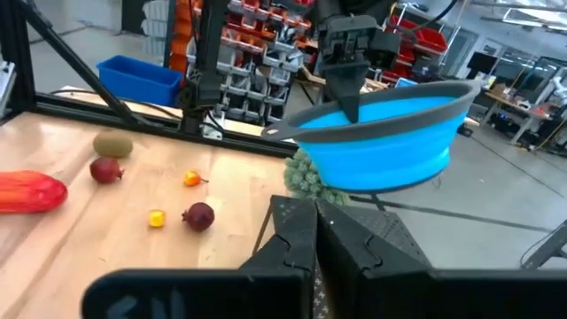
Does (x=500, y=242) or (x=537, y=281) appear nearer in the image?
(x=537, y=281)

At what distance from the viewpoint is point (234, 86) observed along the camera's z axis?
2.369 meters

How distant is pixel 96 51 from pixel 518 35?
643.7 centimetres

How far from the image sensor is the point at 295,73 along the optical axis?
2.384 meters

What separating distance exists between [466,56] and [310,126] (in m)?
5.960

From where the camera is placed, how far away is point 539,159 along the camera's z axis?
540.0 cm

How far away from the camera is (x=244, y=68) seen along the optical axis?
2.310 metres

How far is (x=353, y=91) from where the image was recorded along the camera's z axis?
0.393m

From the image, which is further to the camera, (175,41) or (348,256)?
(175,41)

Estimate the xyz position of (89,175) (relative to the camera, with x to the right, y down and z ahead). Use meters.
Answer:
(-0.370, 0.024, 0.540)

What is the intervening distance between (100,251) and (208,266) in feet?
0.515

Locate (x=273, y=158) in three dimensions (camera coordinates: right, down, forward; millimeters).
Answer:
(-33, -12, 810)

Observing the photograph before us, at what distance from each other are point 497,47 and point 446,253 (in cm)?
465.3

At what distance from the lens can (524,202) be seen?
3600mm

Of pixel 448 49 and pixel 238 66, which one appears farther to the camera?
pixel 448 49

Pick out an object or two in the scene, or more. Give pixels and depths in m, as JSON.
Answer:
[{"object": "blue crate", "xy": [142, 80], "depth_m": 2.056}]

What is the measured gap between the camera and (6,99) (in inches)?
23.35

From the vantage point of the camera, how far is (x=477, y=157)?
4.665 m
